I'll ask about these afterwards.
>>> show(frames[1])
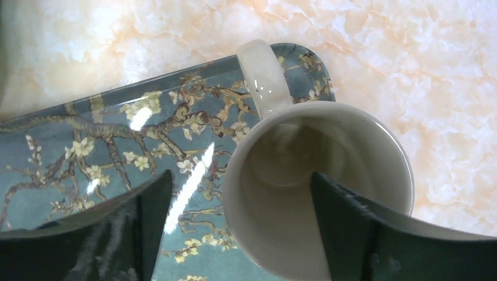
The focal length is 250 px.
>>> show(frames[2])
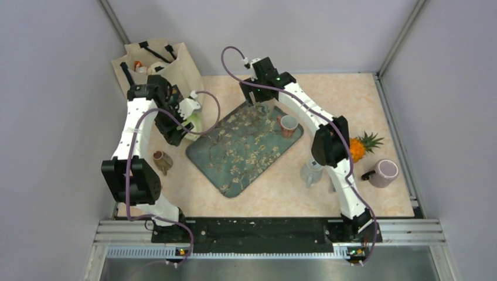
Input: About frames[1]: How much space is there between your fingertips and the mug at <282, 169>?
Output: 11.4 centimeters.
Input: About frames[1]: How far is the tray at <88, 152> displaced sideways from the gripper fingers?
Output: Left by 16.3 centimeters.
